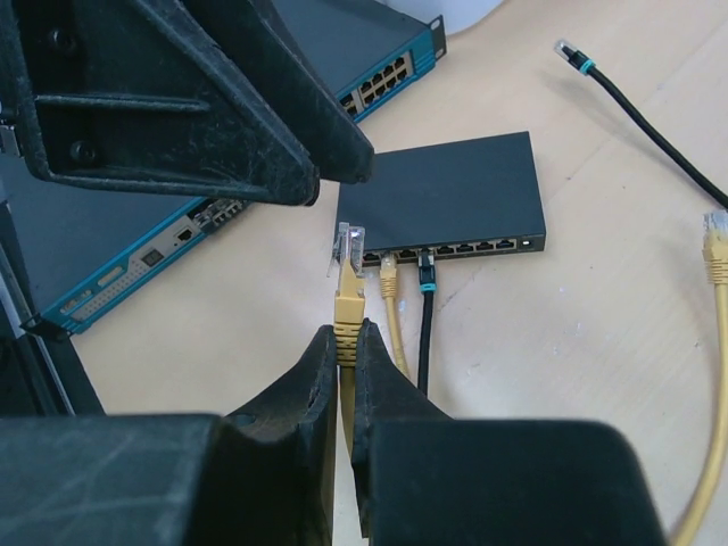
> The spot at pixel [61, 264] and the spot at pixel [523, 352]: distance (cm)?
~39.3 cm
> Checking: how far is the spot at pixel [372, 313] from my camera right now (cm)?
~34.2 cm
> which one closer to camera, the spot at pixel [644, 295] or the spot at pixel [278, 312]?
The spot at pixel [644, 295]
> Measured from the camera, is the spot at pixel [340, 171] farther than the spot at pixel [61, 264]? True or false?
False
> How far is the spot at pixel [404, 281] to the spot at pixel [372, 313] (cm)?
~3.5 cm
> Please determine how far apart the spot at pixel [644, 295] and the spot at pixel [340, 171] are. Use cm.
~24.3 cm
